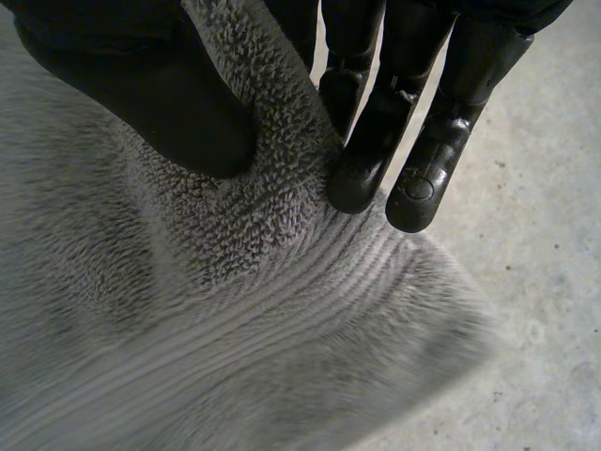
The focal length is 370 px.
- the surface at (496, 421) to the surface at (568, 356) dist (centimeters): 19
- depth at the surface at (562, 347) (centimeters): 66
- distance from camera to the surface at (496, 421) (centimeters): 61
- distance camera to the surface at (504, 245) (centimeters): 69
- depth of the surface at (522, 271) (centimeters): 68
